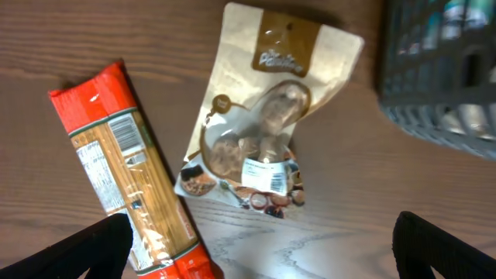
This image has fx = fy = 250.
The long pasta packet has a depth from the camera of 291 mm.
Aligning the TCP with the long pasta packet requires a shift to the left.
